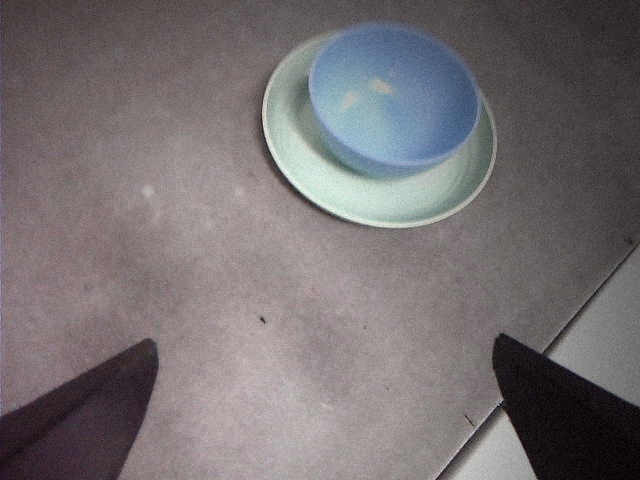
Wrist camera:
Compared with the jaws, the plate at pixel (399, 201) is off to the right.
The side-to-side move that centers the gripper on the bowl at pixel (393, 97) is 59 mm right.
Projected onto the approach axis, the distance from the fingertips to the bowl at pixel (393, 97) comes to 330 mm.
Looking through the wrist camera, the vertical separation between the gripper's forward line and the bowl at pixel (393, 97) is 48 mm up.
